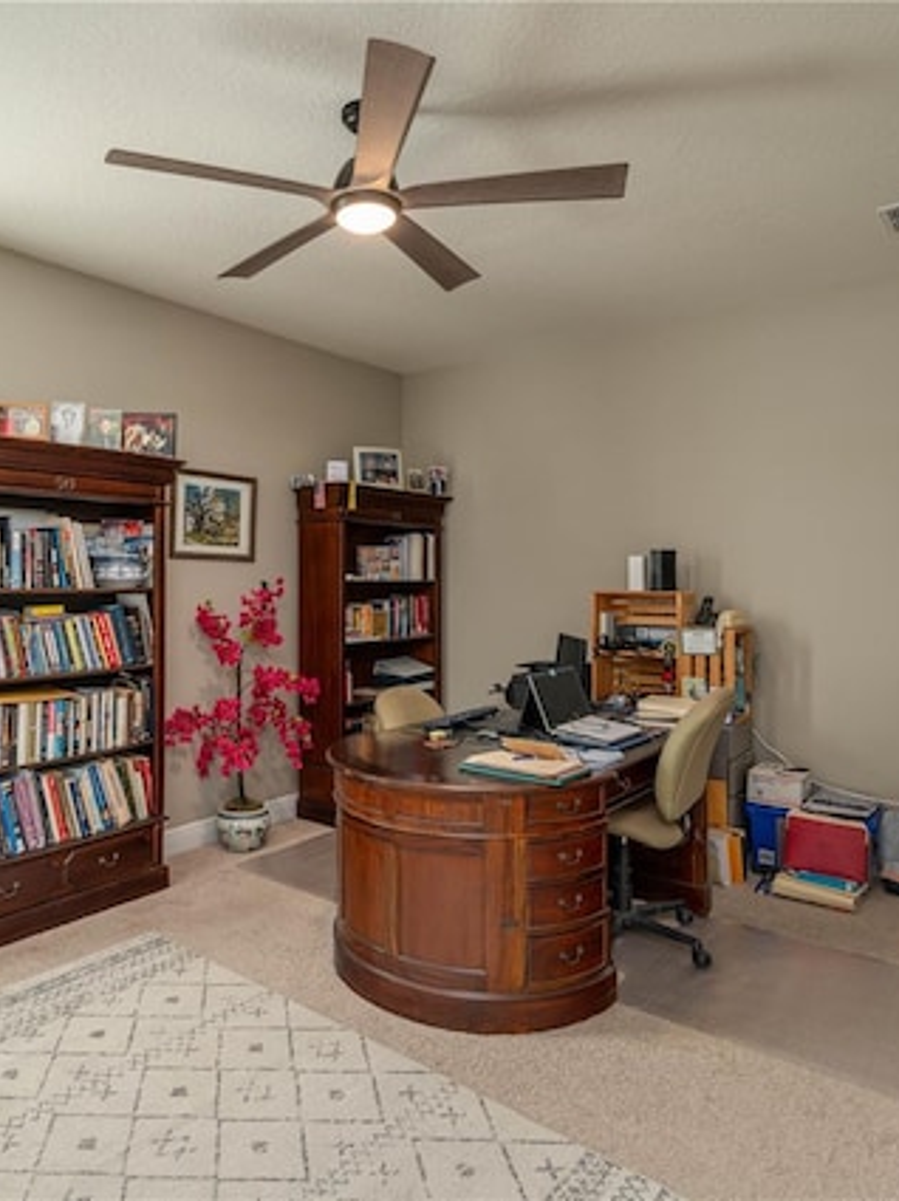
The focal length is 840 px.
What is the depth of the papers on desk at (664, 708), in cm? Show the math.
Opposite edges: (636, 704), (692, 707)
True size ≈ 23.3 cm
Size in pixels = √((692 − 636)² + (707 − 704)²) = 56 px
Depth = focal length × true size / size in pixels = 840 × 23.3 / 56 = 349.5 cm
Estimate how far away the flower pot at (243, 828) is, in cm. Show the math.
Opposite edges: (215, 827), (271, 827)
True size ≈ 28.8 cm
Size in pixels = 271 − 215 = 56 px
Depth = focal length × true size / size in pixels = 840 × 28.8 / 56 = 432.0 cm
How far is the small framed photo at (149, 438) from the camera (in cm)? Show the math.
Opposite edges: (120, 435), (178, 435)
True size ≈ 26.2 cm
Size in pixels = 178 − 120 = 58 px
Depth = focal length × true size / size in pixels = 840 × 26.2 / 58 = 379.4 cm
